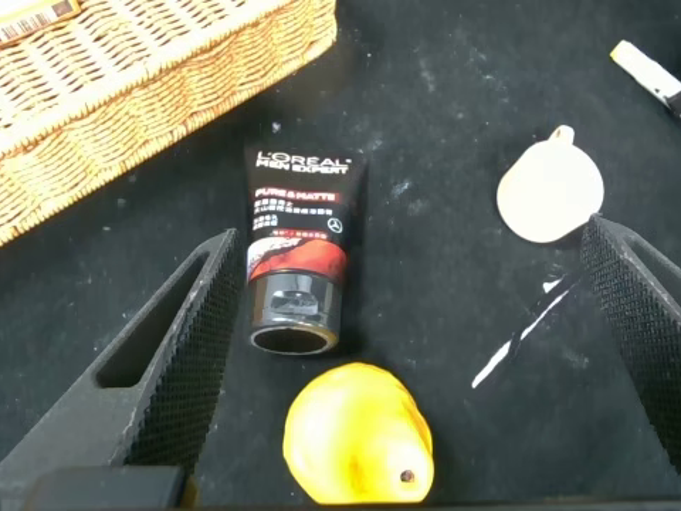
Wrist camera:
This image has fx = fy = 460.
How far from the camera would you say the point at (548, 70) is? Close to 33.3 centimeters.
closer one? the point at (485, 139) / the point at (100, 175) The point at (100, 175) is nearer the lens.
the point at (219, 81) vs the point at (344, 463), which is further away That's the point at (219, 81).
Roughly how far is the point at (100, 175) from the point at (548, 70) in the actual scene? My estimate is 31.4 centimeters.
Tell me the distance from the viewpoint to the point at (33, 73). I'd estimate 28.3 centimeters.
